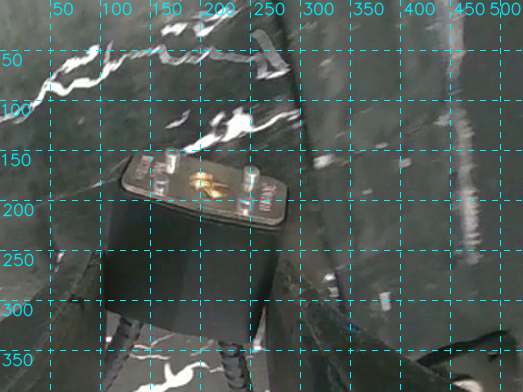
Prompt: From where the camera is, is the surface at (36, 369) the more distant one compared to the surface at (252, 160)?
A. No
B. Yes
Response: A

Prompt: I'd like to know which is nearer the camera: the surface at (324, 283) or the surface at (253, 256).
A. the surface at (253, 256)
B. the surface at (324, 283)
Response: A

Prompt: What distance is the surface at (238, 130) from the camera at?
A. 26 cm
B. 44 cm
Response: A

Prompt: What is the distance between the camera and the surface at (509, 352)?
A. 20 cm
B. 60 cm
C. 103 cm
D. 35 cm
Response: D

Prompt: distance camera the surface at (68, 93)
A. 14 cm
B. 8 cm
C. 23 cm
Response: C

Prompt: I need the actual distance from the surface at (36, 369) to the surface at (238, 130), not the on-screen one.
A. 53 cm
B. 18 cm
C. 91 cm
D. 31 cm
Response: B

